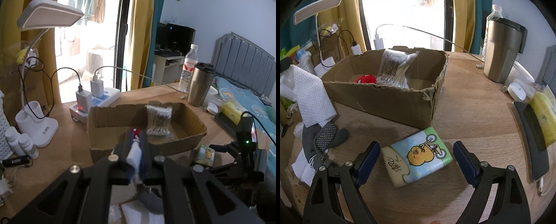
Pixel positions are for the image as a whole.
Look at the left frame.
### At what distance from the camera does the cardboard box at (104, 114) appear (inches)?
11.8 inches

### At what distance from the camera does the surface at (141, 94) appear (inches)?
19.4 inches

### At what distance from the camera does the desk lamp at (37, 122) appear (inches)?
9.6 inches

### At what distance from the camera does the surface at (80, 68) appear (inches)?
76.0 inches

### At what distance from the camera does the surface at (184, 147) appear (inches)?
10.4 inches

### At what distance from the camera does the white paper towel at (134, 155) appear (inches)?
3.3 inches

